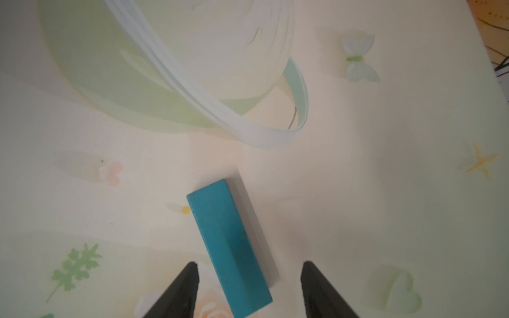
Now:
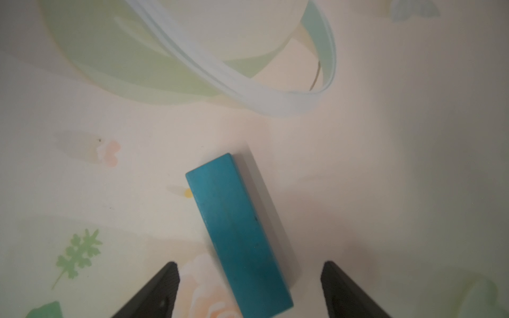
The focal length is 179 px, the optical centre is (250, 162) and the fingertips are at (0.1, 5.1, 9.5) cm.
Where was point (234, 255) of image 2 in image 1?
[226, 263]
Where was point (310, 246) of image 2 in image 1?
[288, 252]
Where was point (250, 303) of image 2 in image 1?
[238, 301]
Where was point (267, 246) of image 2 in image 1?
[254, 255]
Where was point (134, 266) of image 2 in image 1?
[132, 277]
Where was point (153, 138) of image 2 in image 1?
[154, 161]
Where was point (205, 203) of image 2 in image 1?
[203, 220]
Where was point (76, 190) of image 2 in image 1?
[75, 207]
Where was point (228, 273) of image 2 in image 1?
[221, 277]
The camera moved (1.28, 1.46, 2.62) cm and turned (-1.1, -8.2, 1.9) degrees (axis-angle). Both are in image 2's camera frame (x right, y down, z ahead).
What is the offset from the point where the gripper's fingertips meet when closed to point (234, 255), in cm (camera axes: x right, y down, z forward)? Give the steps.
Match in image 1: (226, 263)
Lens distortion: small
With the camera's turn undone = (226, 263) rotated by (1.1, 8.2, -1.9) degrees = (255, 258)
Disparity in x = 255 - 234 = 21 px
Pixels from centre = 255 - 250 = 5 px
Depth = (focal length * move right - pixels from centre * move ahead) / disparity = (179 * 1.28 - 5 * 2.62) / 21 = (229.12 - 13.1) / 21 = 216.02 / 21 = 10.3 cm
Right of the camera: about -0.9 cm
Down from the camera: about 5.0 cm
Offset = (right, down, depth) - fingertips = (-0.9, 5.0, 10.3) - (0.1, 5.1, 9.5) = (-1.0, -0.1, 0.8) cm
Would closing now pinch that exact spot? maybe
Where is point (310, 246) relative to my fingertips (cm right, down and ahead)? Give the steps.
Match in image 1: (288, 252)
Lens distortion: small
With the camera's turn undone = (288, 252) rotated by (1.1, 8.2, -1.9) degrees = (318, 250)
Disparity in x = 318 - 310 = 8 px, too small to triangulate
Depth by eye: about 11.8 cm
Right of the camera: about 4.0 cm
Down from the camera: about 5.1 cm
Offset = (right, down, depth) - fingertips = (4.0, 5.1, 11.8) - (0.1, 5.1, 9.5) = (3.9, 0.0, 2.3) cm
Would closing now pinch that exact spot? no
